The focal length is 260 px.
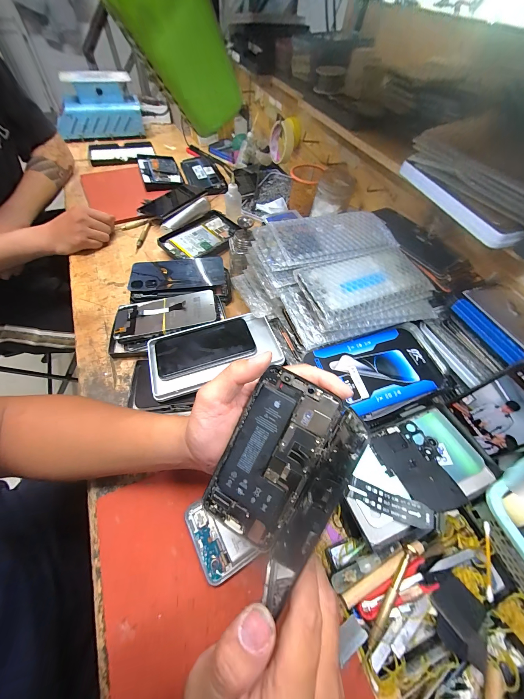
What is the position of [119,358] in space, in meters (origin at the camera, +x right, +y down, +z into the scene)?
(-0.215, 0.014, 0.390)

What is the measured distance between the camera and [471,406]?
32.4 cm

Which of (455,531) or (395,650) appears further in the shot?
(455,531)

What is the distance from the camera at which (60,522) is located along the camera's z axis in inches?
15.48

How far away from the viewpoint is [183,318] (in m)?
0.41

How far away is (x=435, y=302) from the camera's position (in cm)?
37.8

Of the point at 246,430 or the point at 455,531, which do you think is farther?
the point at 455,531

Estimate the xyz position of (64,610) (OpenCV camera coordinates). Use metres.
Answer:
(-0.256, 0.339, 0.339)

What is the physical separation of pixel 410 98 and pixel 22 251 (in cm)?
69.1

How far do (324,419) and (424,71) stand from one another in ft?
1.84

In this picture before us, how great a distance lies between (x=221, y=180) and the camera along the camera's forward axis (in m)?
0.68

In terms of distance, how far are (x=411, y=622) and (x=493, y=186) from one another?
1.458 ft

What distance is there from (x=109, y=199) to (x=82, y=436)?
70.6 cm

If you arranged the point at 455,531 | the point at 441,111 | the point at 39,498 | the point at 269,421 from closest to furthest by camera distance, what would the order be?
the point at 269,421
the point at 455,531
the point at 441,111
the point at 39,498

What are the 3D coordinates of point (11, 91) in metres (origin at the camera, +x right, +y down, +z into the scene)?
(-0.488, -0.503, 0.498)

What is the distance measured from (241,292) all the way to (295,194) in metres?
0.37

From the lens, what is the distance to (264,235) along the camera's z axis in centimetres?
36.8

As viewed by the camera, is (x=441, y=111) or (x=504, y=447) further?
(x=441, y=111)

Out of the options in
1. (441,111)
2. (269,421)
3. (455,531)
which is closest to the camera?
(269,421)

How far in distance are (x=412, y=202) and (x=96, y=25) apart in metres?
1.57

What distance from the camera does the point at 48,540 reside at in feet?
1.24

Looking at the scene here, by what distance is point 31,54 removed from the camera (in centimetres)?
122.7

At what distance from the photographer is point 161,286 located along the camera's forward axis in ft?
1.46
